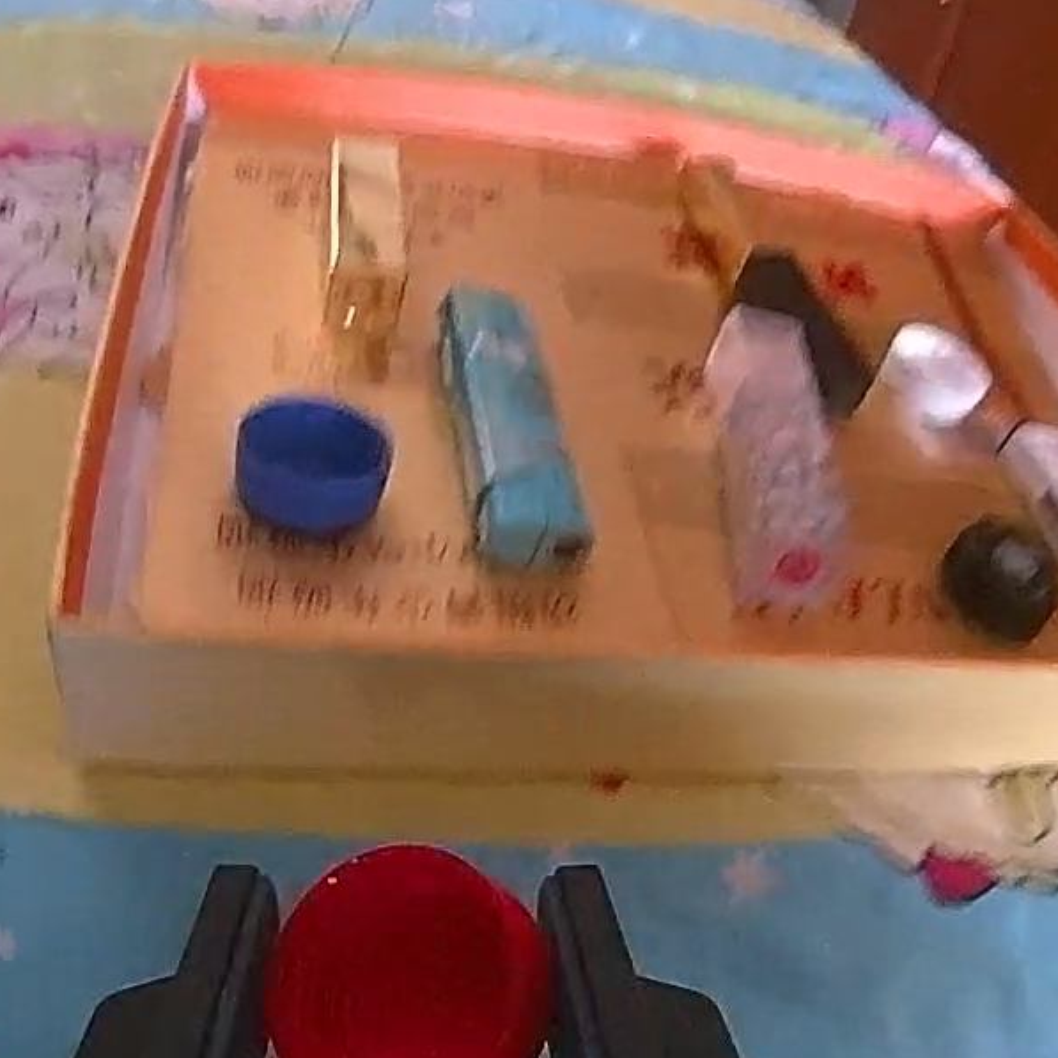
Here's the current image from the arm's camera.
(1) If the camera swivels sideways, in which direction, left or right, is the blue cap seen at (309,463) lost before it is ever centred? Answer in JSON.
Solution: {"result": "right"}
(2) Is the sign of range_to(the red bottle cap seen at (408,1005)) minus range_to(the teal pack) positive or negative? Answer in JSON.
Solution: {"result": "negative"}
(3) If the red bottle cap seen at (408,1005) were moved to exactly where the teal pack is, would it look bigger in the photo? Answer in JSON.
Solution: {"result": "no"}
(4) If the picture loses rows of pixels from its top, does the red bottle cap seen at (408,1005) outlast the blue cap seen at (309,463)? Answer in JSON.
Solution: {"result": "yes"}
(5) If you trim the photo inward from its right edge, which gets cut off first, the black cap seen at (1000,573) or the teal pack? Answer in JSON.
Solution: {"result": "the black cap"}
